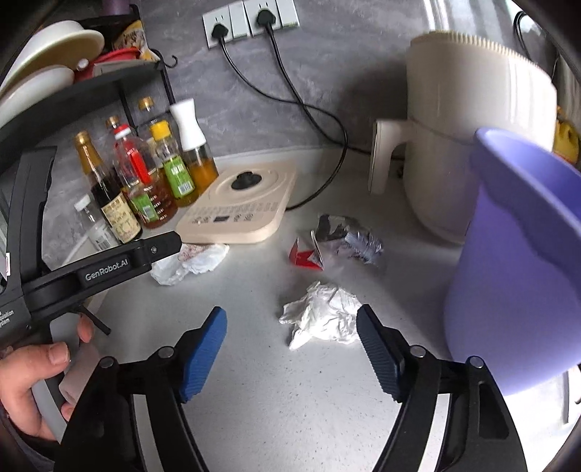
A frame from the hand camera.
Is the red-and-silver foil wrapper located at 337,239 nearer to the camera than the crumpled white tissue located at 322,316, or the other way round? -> crumpled white tissue
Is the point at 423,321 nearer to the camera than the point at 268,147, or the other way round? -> point at 423,321
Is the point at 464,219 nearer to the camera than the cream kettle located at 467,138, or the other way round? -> cream kettle located at 467,138
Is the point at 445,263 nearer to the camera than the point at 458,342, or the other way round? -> point at 458,342
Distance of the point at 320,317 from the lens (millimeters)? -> 182
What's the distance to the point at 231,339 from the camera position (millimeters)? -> 202
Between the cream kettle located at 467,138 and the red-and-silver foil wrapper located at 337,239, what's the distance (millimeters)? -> 173
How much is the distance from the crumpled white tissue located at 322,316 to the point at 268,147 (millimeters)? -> 369
